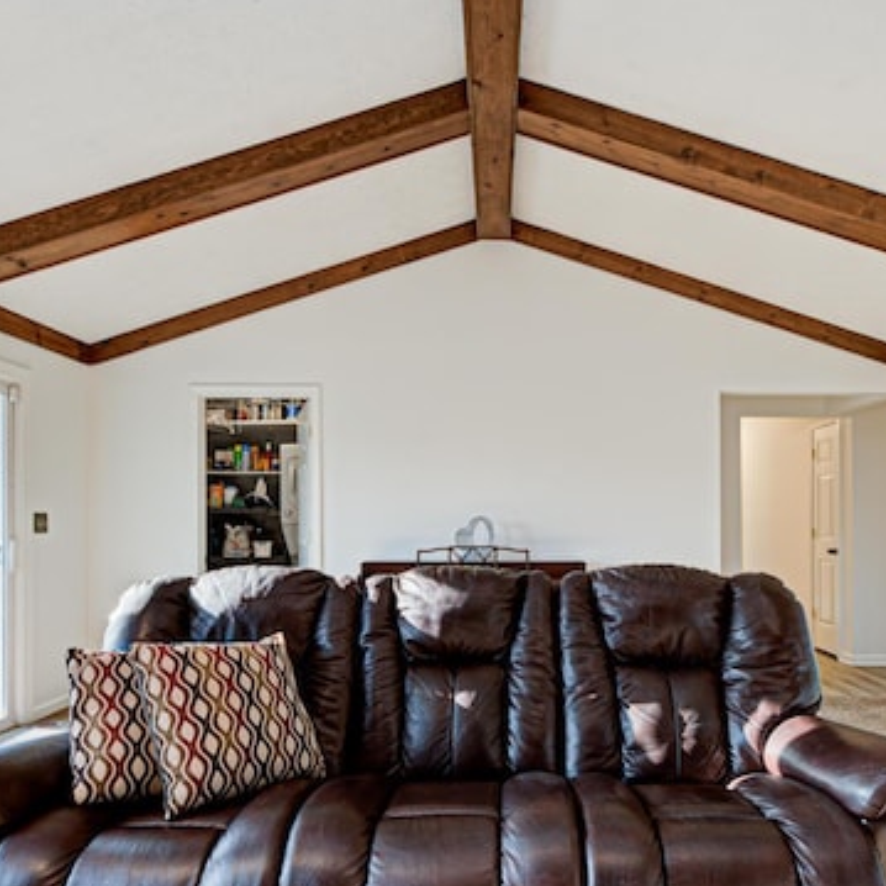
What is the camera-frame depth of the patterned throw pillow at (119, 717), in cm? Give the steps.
Opposite edges: (104, 650), (115, 806)
Actual span parallel to the image plane ≈ 38.8 cm
Span in pixels = √((115 − 104)² + (806 − 650)²) = 156 px
Focal length ≈ 790 px
Depth = focal length × actual span ÷ span in pixels = 790 × 38.8 ÷ 156 = 196.5 cm
